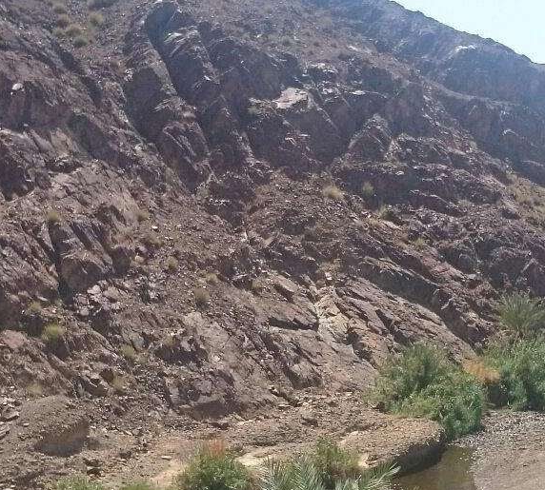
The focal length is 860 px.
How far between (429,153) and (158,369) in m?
23.6

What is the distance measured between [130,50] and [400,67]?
18722 mm

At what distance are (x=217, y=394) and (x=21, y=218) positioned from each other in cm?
798

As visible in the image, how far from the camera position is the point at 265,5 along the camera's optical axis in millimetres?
55278

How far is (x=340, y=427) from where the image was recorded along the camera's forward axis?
23.4 m

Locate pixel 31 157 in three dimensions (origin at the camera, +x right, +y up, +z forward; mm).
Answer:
(-7811, 2843, 28342)

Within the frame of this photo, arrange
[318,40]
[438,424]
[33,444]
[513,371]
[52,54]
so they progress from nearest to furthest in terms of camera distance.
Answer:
[33,444] < [438,424] < [513,371] < [52,54] < [318,40]

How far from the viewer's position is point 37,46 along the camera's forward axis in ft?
113

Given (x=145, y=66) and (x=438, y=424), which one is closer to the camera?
(x=438, y=424)

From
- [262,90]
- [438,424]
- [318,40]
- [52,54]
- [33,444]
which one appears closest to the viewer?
[33,444]

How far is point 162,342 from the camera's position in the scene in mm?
24587

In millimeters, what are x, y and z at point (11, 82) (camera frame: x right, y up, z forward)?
(-8992, 5624, 30224)

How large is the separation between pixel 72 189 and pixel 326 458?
13.7 metres

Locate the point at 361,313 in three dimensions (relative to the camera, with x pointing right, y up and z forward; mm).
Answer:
(3234, -2485, 30832)

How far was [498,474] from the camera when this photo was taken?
20983 mm

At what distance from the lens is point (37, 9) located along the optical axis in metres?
44.3

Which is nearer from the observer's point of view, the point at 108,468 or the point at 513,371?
the point at 108,468

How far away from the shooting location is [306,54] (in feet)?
156

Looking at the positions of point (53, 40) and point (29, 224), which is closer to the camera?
point (29, 224)

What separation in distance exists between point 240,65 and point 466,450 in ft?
78.8

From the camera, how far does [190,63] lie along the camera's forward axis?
4112 centimetres

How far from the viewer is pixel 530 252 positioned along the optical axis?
38.4 metres

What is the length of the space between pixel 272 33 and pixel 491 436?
98.2 feet
